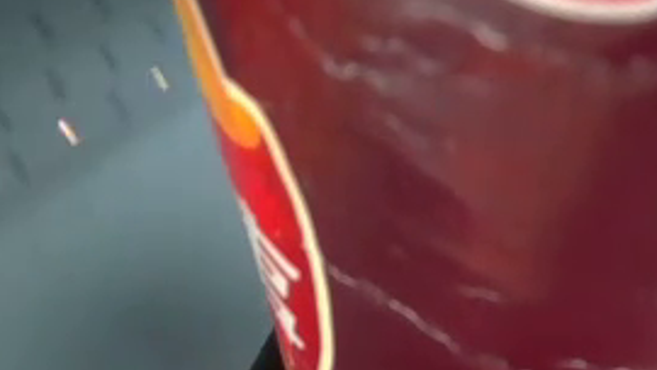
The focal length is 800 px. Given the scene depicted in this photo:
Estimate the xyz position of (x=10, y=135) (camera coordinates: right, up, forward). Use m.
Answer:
(-0.115, 0.017, 0.320)

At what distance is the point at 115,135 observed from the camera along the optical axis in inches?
14.25

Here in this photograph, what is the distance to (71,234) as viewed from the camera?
324 millimetres

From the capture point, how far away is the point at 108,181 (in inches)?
13.66

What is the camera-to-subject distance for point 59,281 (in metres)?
0.31

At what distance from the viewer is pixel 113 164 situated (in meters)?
0.35

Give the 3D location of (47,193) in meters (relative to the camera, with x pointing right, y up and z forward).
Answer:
(-0.110, -0.005, 0.343)

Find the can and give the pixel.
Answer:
[602,210]

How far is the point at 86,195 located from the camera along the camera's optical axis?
1.114 feet

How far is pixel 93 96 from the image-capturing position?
1.126ft

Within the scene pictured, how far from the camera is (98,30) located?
12.95 inches
